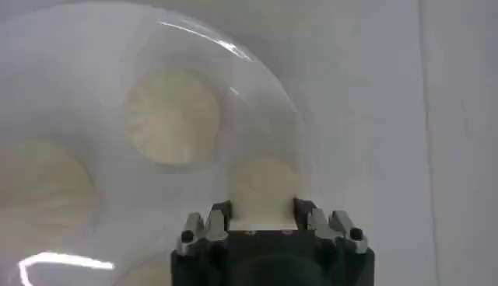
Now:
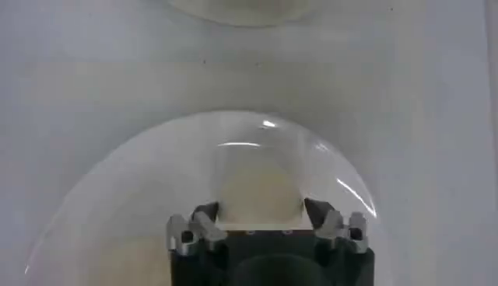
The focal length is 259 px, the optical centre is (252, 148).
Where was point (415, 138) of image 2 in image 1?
[346, 64]
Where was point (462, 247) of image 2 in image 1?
[391, 174]
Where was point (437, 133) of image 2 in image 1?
[368, 61]
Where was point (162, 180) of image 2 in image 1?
[52, 76]
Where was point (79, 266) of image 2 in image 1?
out of view
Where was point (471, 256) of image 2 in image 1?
[399, 184]
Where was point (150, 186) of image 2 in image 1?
[37, 80]
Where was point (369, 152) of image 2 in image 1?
[298, 74]
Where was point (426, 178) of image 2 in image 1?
[357, 105]
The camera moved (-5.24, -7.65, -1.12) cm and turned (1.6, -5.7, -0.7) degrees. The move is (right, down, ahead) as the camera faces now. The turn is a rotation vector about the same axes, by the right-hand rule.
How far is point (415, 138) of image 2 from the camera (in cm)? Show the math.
In image 1: (346, 64)
Lens distortion: small
With the camera's turn undone = (346, 64) rotated by (-1.6, 5.7, 0.7) degrees = (376, 70)
Parallax in y = 70 - 138 = -68 px
Pixels from centre = 70 - 148 = -78 px
Depth = (focal length · move down - pixels from centre · move ahead) / parallax = (259 · (-7.65) - (-78) · (-1.12)) / (-68) = (-1981.35 - 87.36) / (-68) = -2068.71 / (-68) = 30.4 cm
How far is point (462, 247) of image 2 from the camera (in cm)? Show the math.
In image 1: (391, 174)
Lens distortion: small
With the camera's turn undone = (391, 174) rotated by (-1.6, 5.7, 0.7) degrees = (426, 185)
Parallax in y = 185 - 247 = -62 px
Pixels from centre = 185 - 148 = 37 px
Depth = (focal length · move down - pixels from centre · move ahead) / parallax = (259 · (-7.65) - 37 · (-1.12)) / (-62) = (-1981.35 - (-41.44)) / (-62) = -1939.91 / (-62) = 31.3 cm
